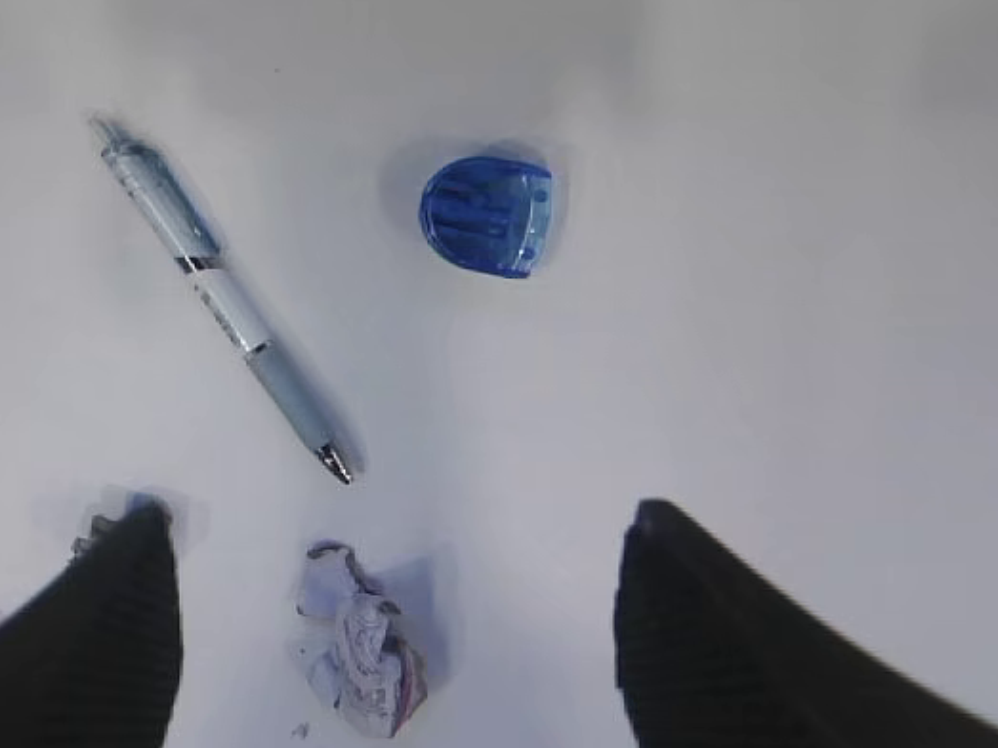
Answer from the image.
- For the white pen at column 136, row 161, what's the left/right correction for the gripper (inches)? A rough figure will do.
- left: 3 inches
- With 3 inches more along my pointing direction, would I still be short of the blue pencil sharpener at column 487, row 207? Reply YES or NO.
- YES
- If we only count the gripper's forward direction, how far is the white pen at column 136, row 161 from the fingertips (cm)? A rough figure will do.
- 21 centimetres
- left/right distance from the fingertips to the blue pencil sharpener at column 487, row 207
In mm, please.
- right: 34 millimetres
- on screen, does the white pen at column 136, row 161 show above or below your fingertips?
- above
